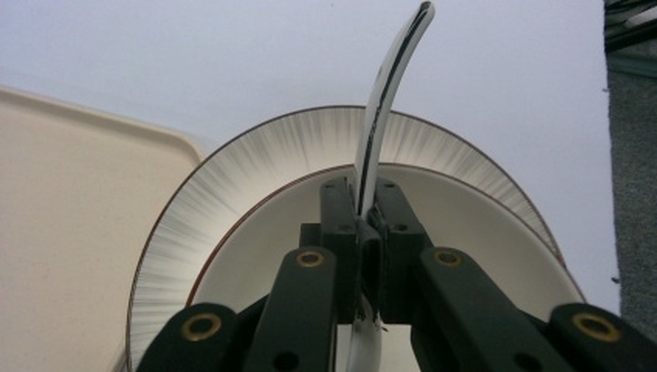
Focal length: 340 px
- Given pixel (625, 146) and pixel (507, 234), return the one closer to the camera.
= pixel (507, 234)
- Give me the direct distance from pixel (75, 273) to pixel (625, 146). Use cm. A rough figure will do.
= 131
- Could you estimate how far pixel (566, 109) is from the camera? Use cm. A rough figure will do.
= 21
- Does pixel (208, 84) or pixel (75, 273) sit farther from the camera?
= pixel (208, 84)
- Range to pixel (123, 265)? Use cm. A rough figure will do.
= 18
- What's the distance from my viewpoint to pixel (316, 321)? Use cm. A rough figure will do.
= 5
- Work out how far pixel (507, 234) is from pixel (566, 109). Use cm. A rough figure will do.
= 16
